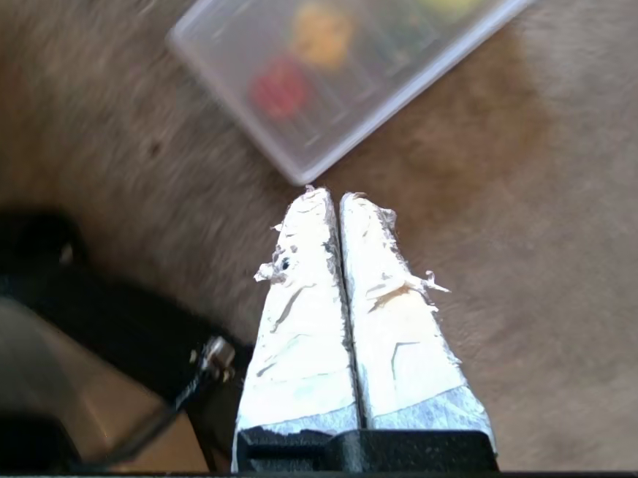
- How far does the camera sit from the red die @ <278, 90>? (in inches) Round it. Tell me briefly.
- The distance from the camera to the red die @ <278, 90> is 18 in.
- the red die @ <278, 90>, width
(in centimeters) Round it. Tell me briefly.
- The physical width of the red die @ <278, 90> comes out to 5 cm.
